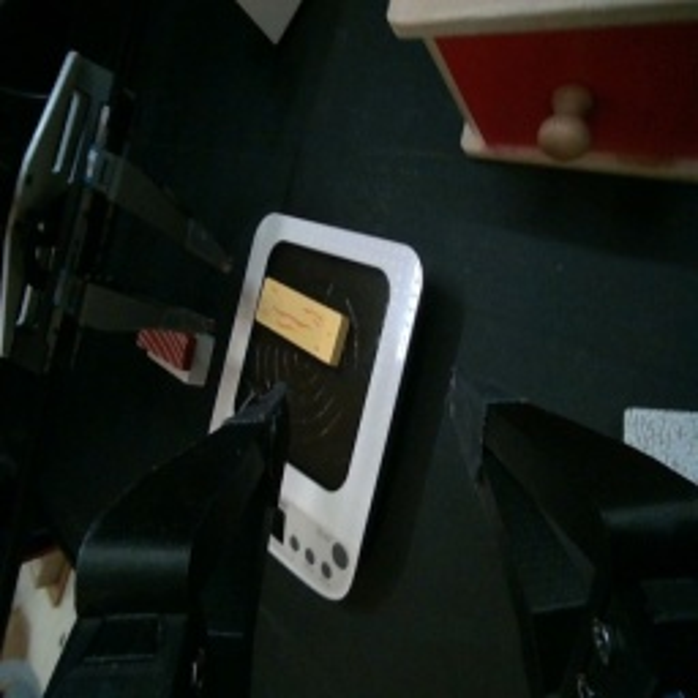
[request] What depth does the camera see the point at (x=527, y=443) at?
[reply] 0.095 m
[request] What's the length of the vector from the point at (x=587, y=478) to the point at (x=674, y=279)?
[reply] 0.175 m
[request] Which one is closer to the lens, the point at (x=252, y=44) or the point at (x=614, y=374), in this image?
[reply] the point at (x=614, y=374)
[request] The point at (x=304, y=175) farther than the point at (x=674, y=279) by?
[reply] 0.157 m
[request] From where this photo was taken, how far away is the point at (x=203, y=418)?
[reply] 0.401 m
